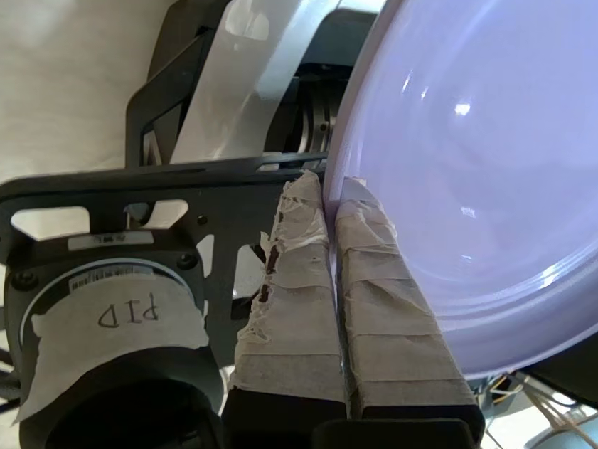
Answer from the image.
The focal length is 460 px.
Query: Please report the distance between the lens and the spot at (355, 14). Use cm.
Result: 54.7 cm
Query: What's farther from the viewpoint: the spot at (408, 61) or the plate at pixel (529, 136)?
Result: the plate at pixel (529, 136)
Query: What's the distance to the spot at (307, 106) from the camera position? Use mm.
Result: 570 mm
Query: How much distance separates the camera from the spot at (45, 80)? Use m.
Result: 0.667 m
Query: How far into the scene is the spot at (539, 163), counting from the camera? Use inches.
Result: 6.9 in
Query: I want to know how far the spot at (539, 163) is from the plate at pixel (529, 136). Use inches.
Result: 0.5 in
